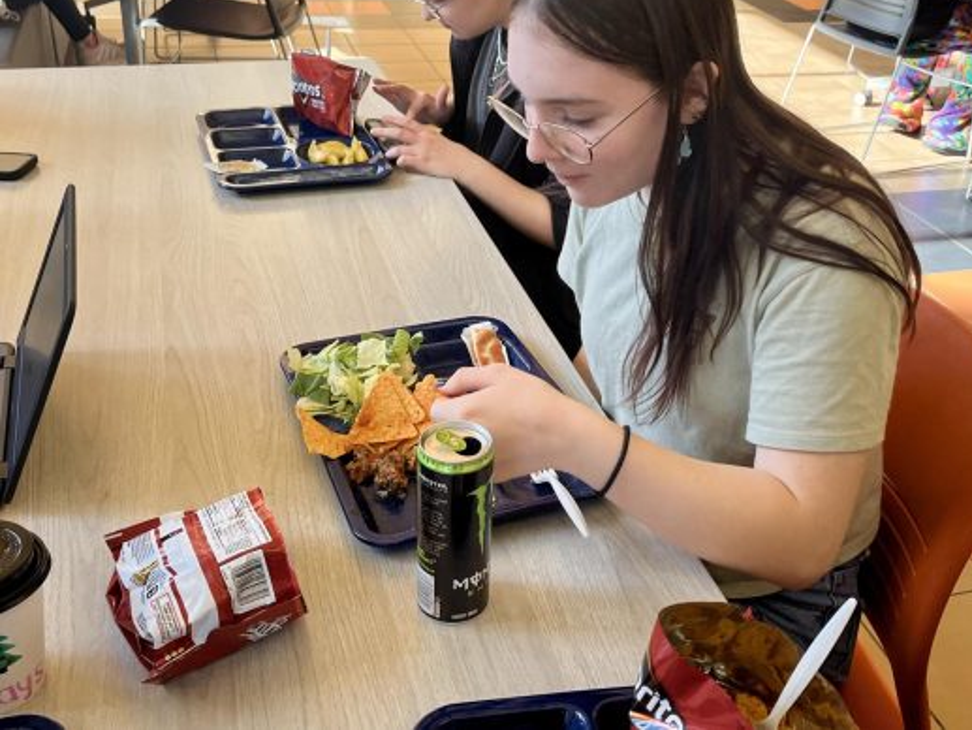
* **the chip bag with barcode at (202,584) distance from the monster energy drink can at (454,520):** 0.20 meters
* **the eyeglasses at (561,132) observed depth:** 1.42 meters
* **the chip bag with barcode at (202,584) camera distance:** 1.24 meters
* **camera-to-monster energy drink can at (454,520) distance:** 1.24 meters
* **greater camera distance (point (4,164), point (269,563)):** Point (4,164)
